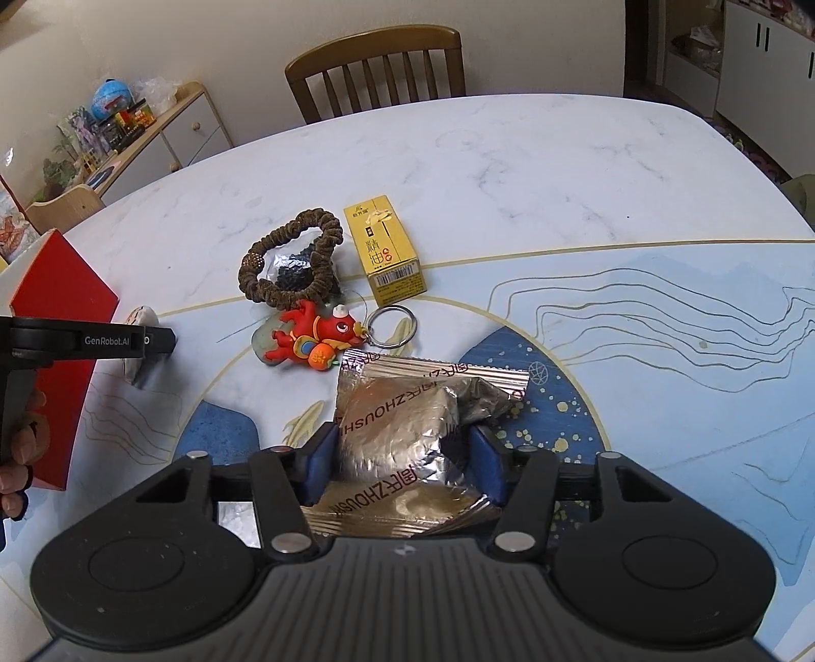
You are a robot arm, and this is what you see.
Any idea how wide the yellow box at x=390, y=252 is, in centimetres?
3.0 centimetres

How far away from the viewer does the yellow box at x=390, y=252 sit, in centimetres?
21.0 centimetres

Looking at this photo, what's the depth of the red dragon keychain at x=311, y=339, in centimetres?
20.2 centimetres

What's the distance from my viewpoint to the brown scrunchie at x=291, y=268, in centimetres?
22.5 centimetres

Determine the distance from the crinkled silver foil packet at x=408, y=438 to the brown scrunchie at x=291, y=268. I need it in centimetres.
14.7 centimetres

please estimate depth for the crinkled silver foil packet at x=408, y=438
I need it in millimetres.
122 millimetres

